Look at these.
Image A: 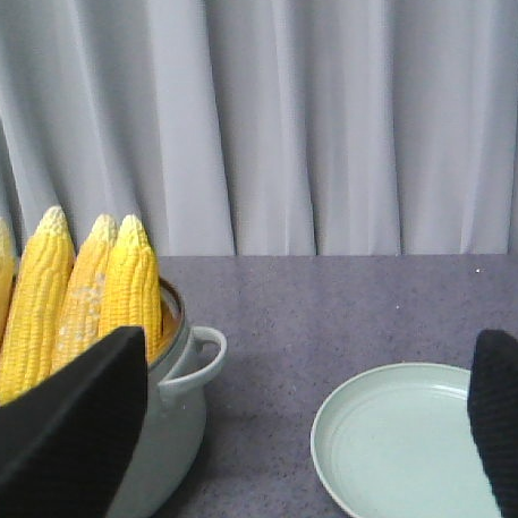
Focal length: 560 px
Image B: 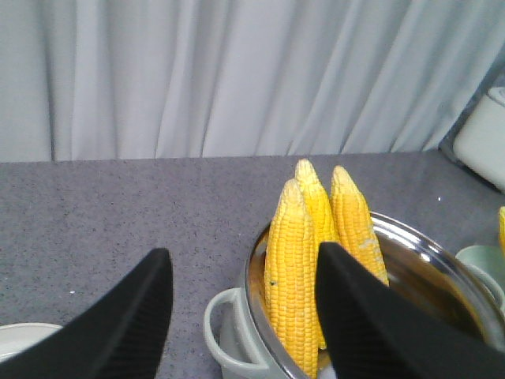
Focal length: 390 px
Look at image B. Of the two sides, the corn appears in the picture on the right.
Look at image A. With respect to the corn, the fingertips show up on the right side of the frame.
